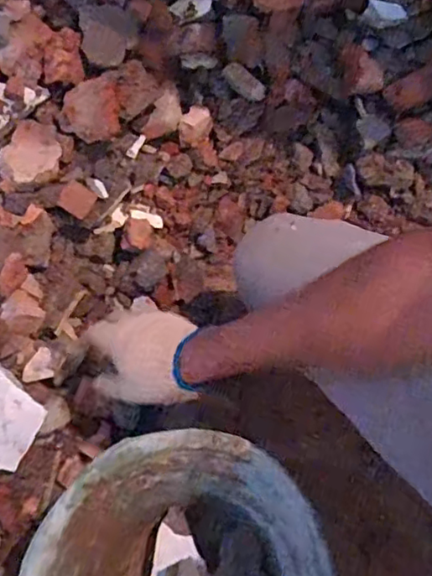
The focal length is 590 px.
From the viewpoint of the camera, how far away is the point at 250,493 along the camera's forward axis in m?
0.657

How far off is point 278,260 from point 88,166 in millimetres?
322

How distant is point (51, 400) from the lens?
764 millimetres

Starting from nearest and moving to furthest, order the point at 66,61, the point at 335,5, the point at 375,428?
1. the point at 375,428
2. the point at 66,61
3. the point at 335,5

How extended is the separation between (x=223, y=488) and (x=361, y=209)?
1.393 feet

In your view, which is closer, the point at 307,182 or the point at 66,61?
the point at 66,61

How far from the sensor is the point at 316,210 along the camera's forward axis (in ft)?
2.862

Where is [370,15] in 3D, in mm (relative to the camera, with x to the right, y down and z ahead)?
(224, -393, 800)

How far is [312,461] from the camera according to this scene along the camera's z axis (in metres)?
0.782

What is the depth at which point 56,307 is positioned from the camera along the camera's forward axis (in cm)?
78.4

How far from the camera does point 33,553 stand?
57.5cm

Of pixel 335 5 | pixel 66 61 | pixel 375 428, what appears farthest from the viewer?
pixel 335 5

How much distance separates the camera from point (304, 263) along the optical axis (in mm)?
601

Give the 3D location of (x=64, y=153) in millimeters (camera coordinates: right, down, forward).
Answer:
(-198, -177, 762)

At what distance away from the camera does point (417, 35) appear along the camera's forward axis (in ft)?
2.660

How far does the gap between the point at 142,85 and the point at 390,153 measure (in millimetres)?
368

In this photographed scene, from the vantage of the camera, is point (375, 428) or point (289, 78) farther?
point (289, 78)

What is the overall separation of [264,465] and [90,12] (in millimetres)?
589

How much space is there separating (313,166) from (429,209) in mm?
177

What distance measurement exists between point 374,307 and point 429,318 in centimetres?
3.9

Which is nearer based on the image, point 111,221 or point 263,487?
point 263,487

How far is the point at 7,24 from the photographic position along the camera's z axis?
0.716 meters

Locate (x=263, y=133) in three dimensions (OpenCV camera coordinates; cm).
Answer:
(7.3, -23.4, 87.1)
